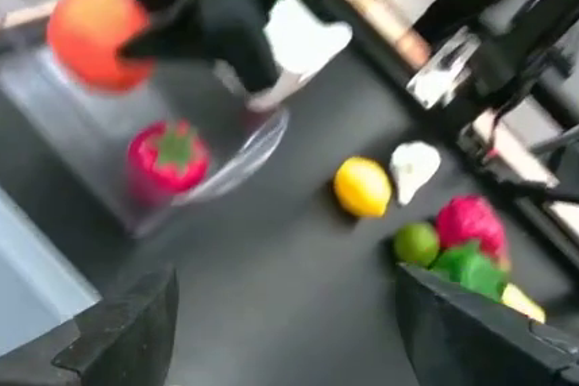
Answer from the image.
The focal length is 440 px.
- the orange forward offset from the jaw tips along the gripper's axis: 0.222 m
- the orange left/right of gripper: left
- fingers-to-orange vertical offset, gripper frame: 0.075 m up
